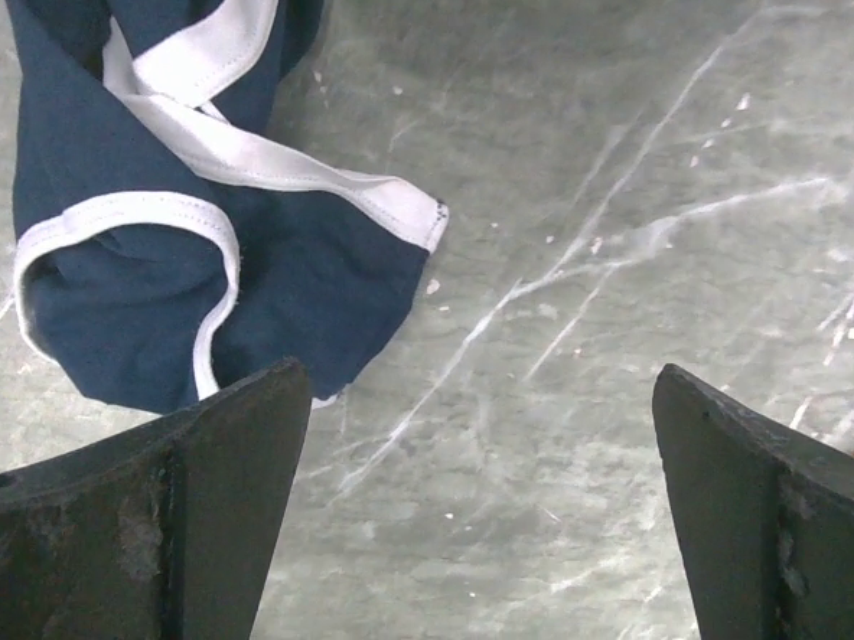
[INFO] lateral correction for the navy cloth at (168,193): left
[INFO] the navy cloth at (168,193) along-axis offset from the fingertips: 4cm
